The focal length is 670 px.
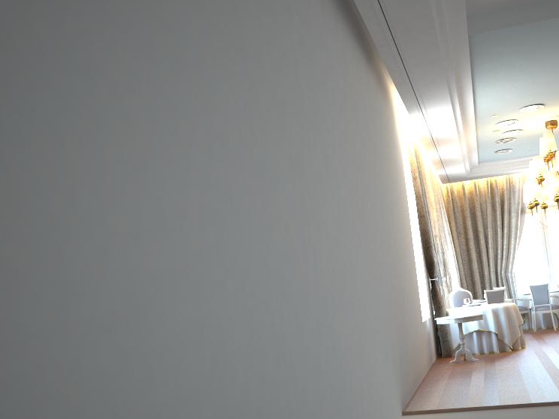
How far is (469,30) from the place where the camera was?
8.13 metres

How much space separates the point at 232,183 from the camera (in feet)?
10.3

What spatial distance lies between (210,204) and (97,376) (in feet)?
3.61

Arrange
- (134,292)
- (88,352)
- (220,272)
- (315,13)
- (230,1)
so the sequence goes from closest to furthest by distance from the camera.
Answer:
(88,352) → (134,292) → (220,272) → (230,1) → (315,13)

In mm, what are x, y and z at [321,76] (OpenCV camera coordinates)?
(348, -1084, 5465)

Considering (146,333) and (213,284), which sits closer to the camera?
(146,333)

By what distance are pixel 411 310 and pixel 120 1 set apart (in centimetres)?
757

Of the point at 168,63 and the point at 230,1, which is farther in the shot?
the point at 230,1

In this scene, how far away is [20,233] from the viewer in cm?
167

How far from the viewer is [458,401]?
7357 millimetres

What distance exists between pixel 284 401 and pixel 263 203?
3.38 feet

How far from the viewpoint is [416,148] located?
1233 centimetres

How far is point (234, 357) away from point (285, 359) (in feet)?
2.37

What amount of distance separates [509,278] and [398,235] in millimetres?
9564

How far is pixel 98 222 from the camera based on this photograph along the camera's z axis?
2.01m

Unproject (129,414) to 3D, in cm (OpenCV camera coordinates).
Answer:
(-45, 62, 201)

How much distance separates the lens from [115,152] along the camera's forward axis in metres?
2.16

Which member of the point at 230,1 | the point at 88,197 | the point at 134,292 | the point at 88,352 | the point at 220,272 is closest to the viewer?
the point at 88,352

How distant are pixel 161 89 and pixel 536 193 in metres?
11.3

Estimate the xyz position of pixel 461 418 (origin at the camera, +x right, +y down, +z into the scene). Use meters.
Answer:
(1.85, 2.12, 6.59)

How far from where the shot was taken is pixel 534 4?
312 inches

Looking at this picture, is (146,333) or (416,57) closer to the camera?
(146,333)

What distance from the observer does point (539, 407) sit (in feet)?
21.9
